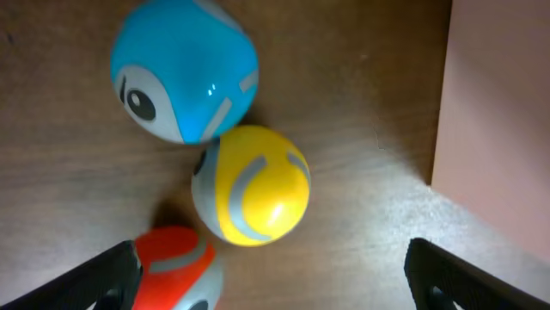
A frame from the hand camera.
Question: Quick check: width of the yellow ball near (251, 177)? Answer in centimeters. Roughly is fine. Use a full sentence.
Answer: A grasp on the yellow ball near (251, 177) requires a jaw opening of about 6 centimeters.

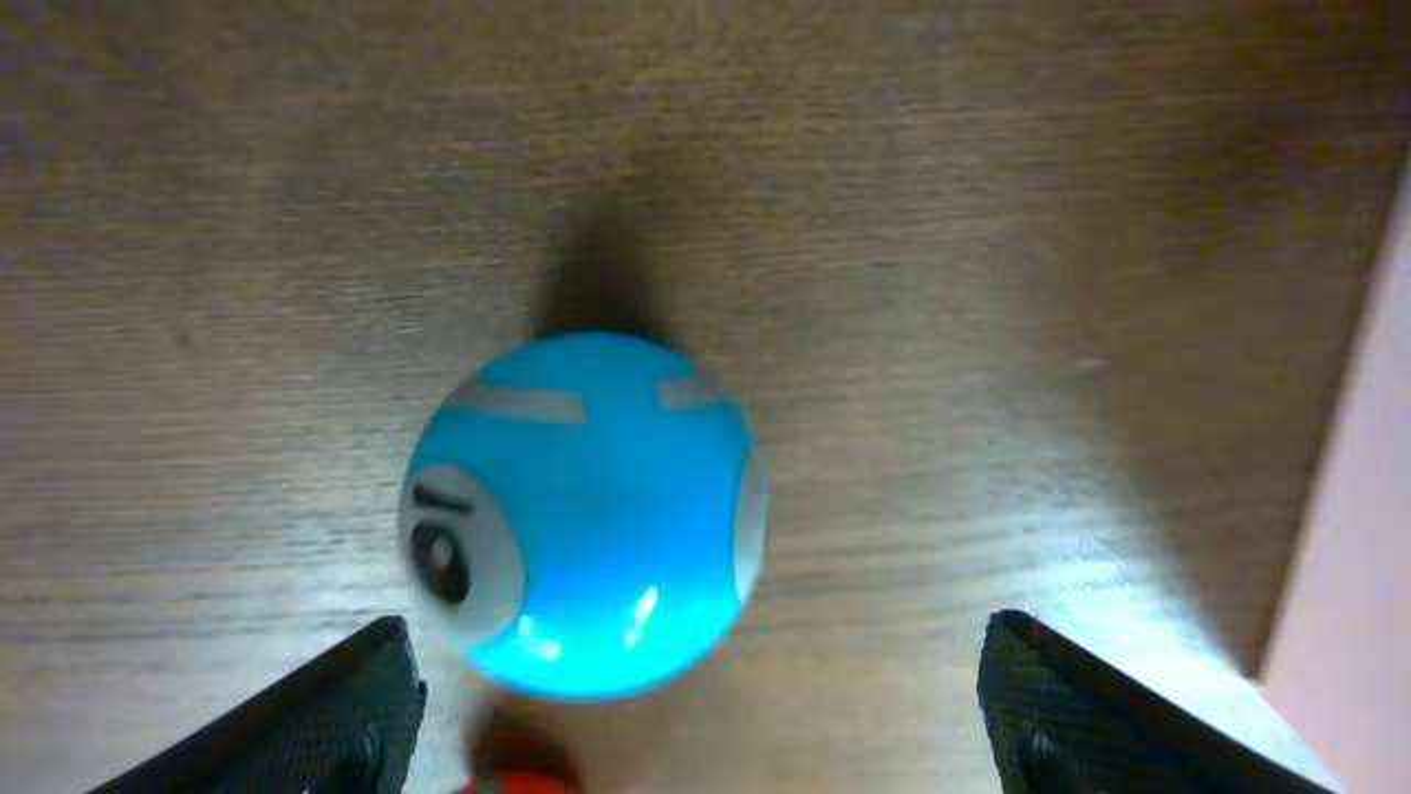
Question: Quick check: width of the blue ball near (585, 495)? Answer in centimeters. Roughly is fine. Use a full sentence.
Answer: A grasp on the blue ball near (585, 495) requires a jaw opening of about 5 centimeters.

